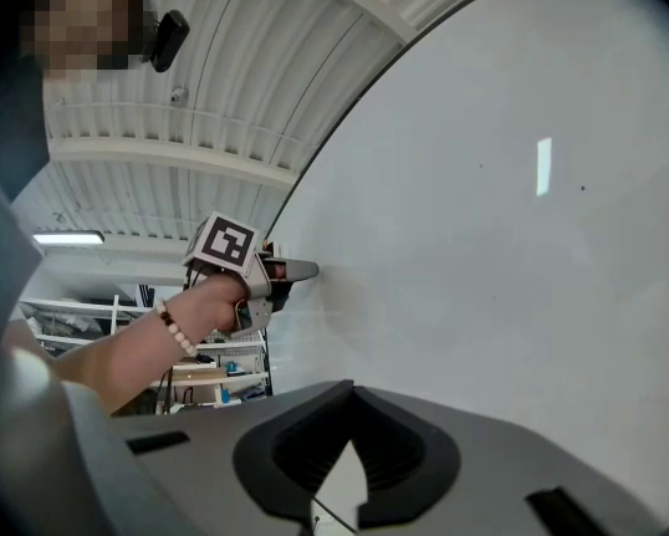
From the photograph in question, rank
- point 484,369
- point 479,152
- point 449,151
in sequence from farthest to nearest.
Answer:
point 449,151 > point 479,152 > point 484,369

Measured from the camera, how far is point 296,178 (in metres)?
1.87

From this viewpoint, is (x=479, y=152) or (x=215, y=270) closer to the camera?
(x=479, y=152)

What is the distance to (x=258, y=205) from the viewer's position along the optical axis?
7.349ft

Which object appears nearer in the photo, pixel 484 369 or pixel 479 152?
pixel 484 369

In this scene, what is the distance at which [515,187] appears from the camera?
0.362ft

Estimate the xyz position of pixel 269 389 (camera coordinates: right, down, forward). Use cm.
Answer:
(-23.8, 42.2, 57.1)

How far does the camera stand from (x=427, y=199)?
0.18m

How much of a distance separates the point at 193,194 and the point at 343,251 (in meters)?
2.38

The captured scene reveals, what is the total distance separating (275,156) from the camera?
66.44 inches

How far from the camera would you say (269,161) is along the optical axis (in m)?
1.72

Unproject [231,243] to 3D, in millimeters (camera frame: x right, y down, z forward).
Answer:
(-127, -32, 221)

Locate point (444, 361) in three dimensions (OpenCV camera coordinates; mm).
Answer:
(101, 86, 143)

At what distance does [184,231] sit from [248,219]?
986mm

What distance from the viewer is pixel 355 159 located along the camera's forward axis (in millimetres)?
312

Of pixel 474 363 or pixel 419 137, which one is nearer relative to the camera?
pixel 474 363

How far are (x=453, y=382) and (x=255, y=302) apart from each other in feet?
0.81

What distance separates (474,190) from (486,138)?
0.195ft

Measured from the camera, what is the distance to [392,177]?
23.2 centimetres

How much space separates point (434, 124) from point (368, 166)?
11.6 centimetres

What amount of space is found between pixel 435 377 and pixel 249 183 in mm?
2287

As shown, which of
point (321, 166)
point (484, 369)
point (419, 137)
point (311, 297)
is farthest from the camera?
point (321, 166)

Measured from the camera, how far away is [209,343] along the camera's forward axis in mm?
2060
